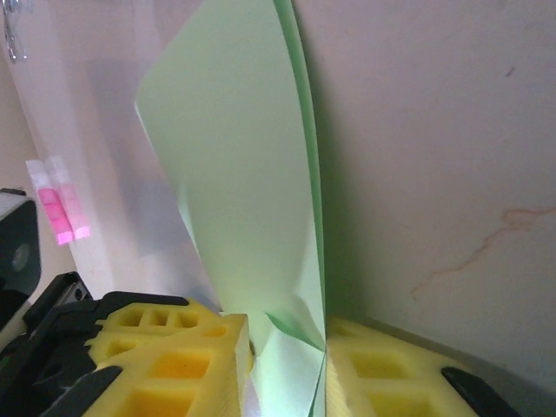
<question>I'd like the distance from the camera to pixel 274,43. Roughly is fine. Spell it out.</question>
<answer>Nine centimetres.</answer>
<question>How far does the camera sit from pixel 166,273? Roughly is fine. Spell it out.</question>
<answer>Twenty-two centimetres.</answer>
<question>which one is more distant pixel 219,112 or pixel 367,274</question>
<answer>Pixel 219,112.</answer>
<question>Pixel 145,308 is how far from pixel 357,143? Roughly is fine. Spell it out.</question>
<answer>Thirteen centimetres.</answer>
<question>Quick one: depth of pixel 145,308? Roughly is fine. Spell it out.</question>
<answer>Sixteen centimetres.</answer>
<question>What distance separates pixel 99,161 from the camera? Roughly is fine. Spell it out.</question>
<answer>Twenty-seven centimetres.</answer>
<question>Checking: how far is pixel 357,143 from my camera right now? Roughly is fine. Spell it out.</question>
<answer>Eight centimetres.</answer>
